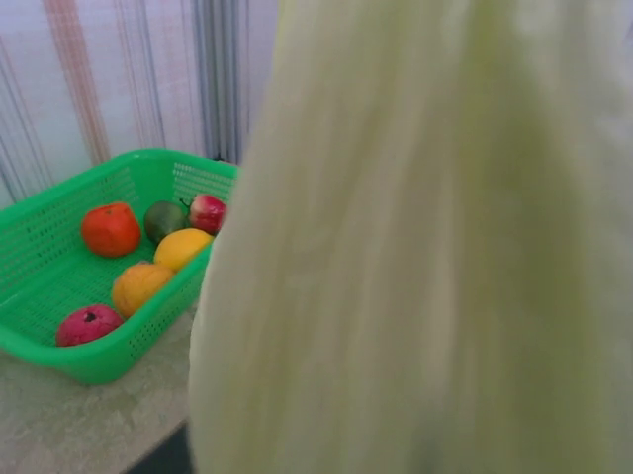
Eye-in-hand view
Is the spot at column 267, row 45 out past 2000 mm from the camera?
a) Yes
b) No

b

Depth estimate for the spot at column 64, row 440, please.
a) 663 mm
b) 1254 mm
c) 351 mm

c

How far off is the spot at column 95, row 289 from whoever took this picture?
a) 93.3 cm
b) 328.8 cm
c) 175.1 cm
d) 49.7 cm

d

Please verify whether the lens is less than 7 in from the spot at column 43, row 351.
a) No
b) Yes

a

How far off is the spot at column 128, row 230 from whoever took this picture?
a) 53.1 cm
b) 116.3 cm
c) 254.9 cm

a

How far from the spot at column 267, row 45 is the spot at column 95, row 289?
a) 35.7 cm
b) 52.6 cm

b

